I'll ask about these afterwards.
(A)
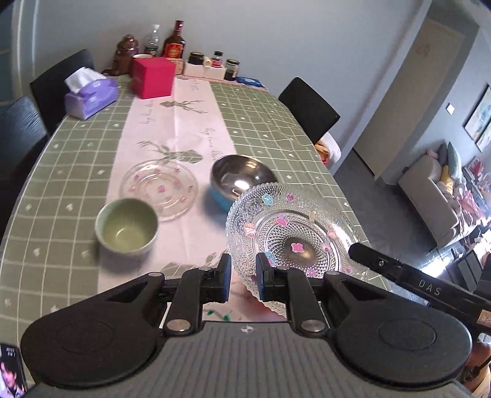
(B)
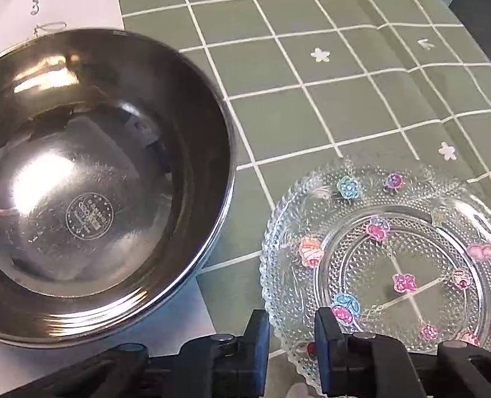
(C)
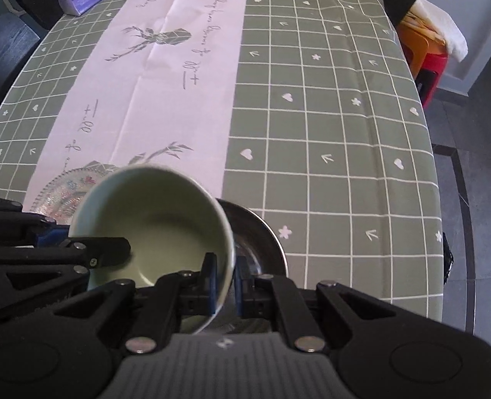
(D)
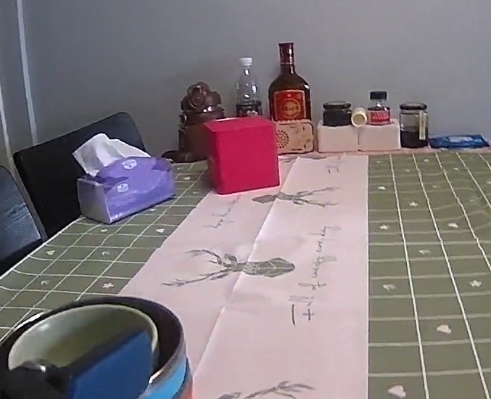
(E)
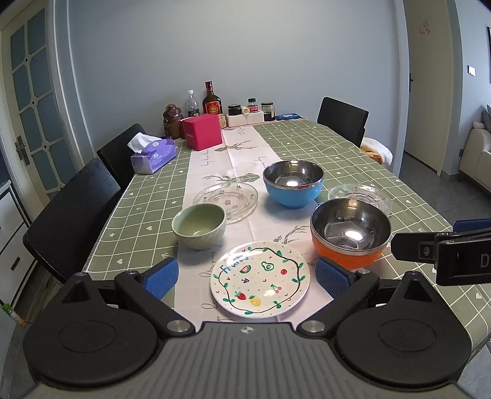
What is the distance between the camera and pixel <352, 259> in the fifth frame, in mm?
Close to 277 millimetres.
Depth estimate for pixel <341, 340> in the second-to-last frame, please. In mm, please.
Its depth is about 507 millimetres.
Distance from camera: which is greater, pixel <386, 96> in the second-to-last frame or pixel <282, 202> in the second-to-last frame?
Pixel <386, 96> in the second-to-last frame sits farther back.
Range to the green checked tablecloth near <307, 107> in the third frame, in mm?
Depth: 376 millimetres.
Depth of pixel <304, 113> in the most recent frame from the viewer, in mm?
The camera is 1252 millimetres from pixel <304, 113> in the most recent frame.
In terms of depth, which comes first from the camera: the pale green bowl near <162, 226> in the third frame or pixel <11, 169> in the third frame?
That's the pale green bowl near <162, 226> in the third frame.
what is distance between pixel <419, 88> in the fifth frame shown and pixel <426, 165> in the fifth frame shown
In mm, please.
They're about 955 millimetres apart.
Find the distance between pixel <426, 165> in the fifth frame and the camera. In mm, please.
Its depth is about 2145 millimetres.
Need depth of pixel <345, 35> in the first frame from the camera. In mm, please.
947 millimetres or so.
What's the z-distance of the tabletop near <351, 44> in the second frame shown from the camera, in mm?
I'd estimate 283 millimetres.
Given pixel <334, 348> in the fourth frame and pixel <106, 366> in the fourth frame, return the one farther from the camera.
Pixel <334, 348> in the fourth frame sits farther back.
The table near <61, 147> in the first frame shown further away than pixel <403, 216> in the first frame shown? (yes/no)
No.
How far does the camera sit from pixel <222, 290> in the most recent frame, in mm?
That's 318 millimetres.
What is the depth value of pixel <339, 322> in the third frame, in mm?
70 millimetres from the camera.
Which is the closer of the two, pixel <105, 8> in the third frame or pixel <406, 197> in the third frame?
Pixel <406, 197> in the third frame is in front.
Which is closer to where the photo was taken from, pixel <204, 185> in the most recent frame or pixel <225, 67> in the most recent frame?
That's pixel <204, 185> in the most recent frame.
